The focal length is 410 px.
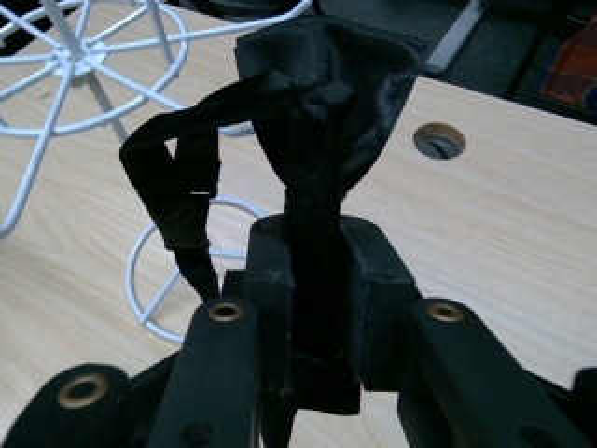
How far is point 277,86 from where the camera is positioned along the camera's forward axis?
8.4 centimetres

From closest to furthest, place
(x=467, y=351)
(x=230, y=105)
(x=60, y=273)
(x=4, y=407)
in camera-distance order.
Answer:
(x=467, y=351) → (x=230, y=105) → (x=4, y=407) → (x=60, y=273)

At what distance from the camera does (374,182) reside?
0.38 metres

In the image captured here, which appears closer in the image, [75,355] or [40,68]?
[75,355]

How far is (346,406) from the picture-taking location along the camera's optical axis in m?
0.10

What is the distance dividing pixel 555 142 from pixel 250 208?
291mm

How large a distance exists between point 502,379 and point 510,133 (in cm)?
40.0

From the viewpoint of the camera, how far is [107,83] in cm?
48.1

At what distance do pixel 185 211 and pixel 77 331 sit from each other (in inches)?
10.41

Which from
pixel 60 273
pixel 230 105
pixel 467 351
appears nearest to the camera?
pixel 467 351

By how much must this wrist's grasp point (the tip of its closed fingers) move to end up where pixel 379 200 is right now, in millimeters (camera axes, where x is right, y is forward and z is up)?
(70, 256, 27)

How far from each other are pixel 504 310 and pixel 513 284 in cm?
2.4

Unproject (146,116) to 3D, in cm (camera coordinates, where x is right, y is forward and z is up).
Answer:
(-17.0, 44.2, 12.0)

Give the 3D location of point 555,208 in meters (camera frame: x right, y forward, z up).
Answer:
(0.217, 0.355, 0.013)

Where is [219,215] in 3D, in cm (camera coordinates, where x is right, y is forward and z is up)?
(-7.3, 36.8, 0.8)

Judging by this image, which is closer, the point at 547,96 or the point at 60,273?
the point at 60,273

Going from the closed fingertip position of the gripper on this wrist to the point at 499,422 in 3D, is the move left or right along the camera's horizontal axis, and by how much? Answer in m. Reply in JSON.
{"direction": "right", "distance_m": 0.022}

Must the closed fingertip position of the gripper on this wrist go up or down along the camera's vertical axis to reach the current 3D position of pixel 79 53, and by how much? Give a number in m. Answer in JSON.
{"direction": "up", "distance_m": 0.081}

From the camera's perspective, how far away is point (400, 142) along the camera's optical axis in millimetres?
402

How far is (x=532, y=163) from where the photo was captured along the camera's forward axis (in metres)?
0.38

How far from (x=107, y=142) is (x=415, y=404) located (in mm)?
437

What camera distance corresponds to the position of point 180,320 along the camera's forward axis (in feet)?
1.04

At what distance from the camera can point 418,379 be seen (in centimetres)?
7.2

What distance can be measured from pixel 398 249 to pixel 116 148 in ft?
1.00

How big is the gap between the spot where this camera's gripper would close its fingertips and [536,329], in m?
0.27

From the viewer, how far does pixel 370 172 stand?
0.39 metres
